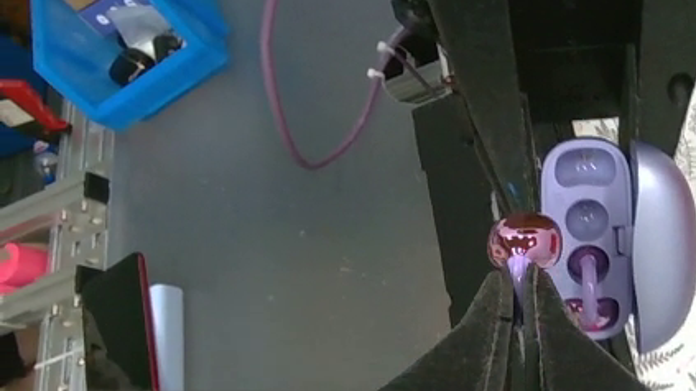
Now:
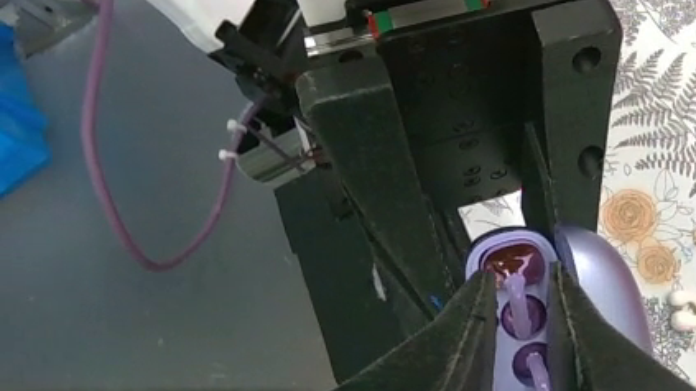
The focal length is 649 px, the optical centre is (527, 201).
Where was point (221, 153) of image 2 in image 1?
[369, 72]
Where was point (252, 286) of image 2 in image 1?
[384, 195]
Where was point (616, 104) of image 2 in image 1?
out of view
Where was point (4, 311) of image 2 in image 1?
[183, 189]
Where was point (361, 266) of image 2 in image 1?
[480, 190]
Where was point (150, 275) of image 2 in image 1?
[300, 174]
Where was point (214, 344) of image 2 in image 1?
[346, 242]
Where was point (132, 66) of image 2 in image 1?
out of view
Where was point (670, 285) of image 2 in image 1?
out of view
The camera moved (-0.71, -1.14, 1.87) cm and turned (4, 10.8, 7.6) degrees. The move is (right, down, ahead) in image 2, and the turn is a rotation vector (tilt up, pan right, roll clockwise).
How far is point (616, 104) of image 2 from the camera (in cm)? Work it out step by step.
Same point in image 1: out of view, so can't triangulate
Depth by eye ≈ 50.1 cm
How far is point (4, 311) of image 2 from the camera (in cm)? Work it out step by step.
Same point in image 1: (183, 189)
Lens distortion: too large to triangulate
Depth by eye ≈ 56.5 cm
